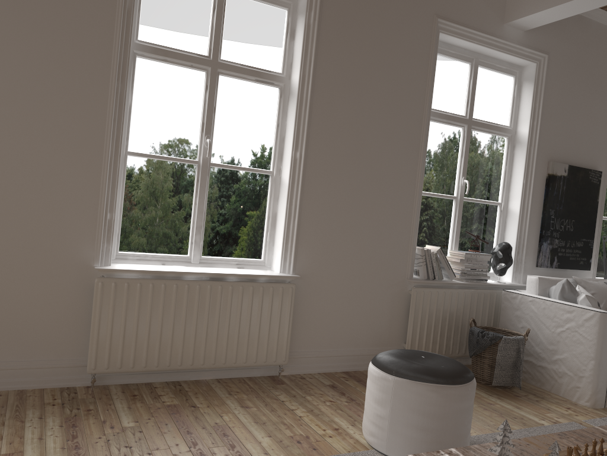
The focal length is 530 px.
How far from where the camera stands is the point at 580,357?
139 inches

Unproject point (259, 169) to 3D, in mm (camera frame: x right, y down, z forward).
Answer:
(-295, -391, 3517)

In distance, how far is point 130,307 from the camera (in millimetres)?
2944

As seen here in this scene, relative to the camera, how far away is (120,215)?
10.3 feet

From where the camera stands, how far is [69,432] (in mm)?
2344

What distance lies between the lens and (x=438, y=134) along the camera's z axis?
4209 millimetres

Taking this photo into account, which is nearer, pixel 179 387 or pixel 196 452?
pixel 196 452

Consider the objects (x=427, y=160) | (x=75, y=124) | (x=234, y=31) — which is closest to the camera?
(x=75, y=124)

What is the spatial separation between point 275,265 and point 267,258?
90mm

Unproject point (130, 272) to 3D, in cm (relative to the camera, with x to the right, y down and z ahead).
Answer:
(-97, 25, 294)

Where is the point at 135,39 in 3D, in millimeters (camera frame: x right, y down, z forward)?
(-992, -1111, 3104)

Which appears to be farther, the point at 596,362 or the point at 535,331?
the point at 535,331

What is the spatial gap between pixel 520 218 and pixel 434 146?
100 centimetres

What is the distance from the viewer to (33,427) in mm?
2356

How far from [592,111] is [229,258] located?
355 cm

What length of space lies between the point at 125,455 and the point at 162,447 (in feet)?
0.54

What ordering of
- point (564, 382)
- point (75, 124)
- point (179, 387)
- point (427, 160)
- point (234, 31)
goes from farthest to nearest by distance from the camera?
point (427, 160)
point (564, 382)
point (234, 31)
point (179, 387)
point (75, 124)

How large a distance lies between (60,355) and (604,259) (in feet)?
15.7

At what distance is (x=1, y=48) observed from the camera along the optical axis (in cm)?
264

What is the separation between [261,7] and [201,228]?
59.2 inches

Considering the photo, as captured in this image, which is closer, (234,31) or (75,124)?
(75,124)

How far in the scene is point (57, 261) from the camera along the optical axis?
2.83 m

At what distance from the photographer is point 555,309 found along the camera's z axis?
12.2 ft
